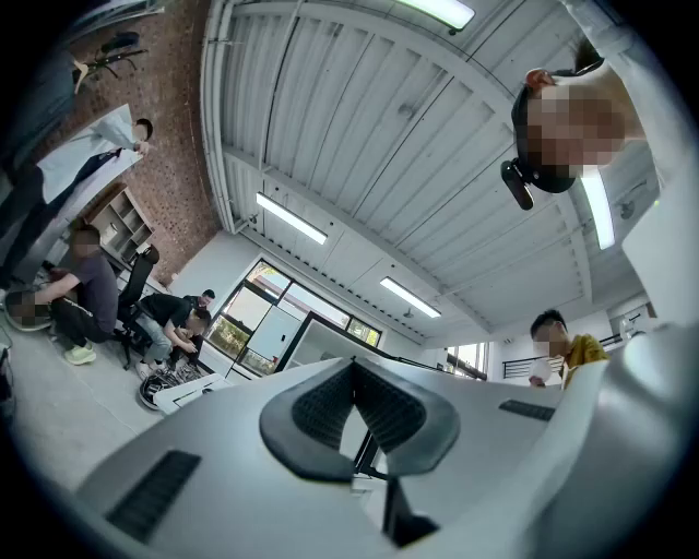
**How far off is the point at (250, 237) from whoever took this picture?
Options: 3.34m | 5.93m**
3.34m

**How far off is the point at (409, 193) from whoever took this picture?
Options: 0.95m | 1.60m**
1.60m

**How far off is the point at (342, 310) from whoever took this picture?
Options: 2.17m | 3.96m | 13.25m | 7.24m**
3.96m

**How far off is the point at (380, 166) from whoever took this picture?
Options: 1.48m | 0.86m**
1.48m

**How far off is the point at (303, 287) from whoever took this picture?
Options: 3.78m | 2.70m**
3.78m

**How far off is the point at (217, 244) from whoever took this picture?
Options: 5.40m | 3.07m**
3.07m

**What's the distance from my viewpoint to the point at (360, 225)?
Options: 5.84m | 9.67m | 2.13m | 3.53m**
2.13m

